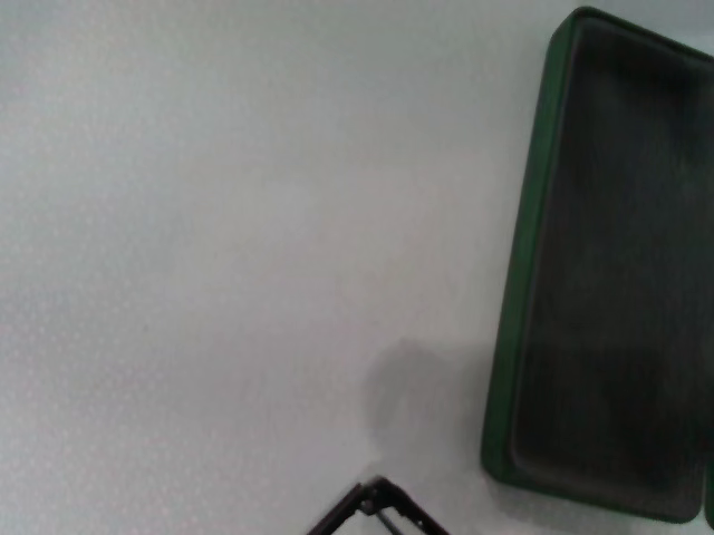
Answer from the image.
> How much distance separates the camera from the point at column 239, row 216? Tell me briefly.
I'd say 209 mm.
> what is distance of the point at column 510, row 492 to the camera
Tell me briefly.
The depth is 213 mm.
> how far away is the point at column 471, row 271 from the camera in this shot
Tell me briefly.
Its depth is about 226 mm.
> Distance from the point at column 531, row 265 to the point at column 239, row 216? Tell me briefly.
It's about 93 mm.
